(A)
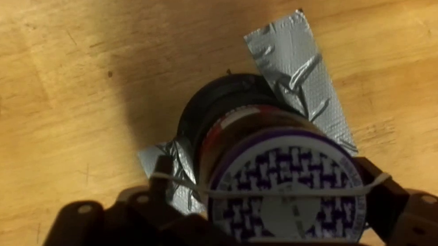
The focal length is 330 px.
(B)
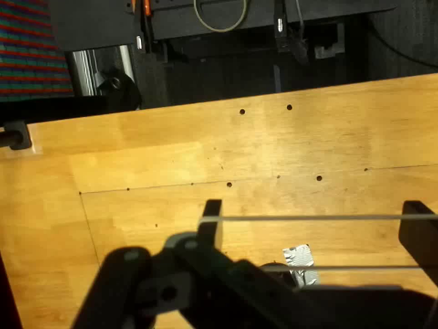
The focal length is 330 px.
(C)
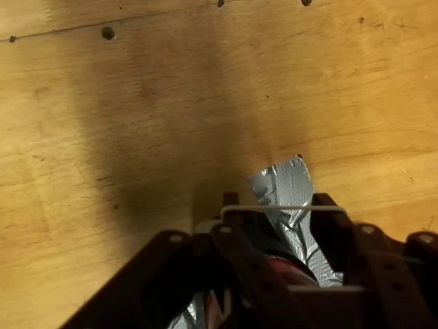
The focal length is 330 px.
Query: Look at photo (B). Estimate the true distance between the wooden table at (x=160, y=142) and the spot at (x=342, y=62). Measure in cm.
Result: 89.7
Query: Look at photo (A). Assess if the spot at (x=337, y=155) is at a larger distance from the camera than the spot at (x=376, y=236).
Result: No.
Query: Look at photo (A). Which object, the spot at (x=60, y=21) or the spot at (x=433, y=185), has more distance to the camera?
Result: spot at (x=433, y=185)
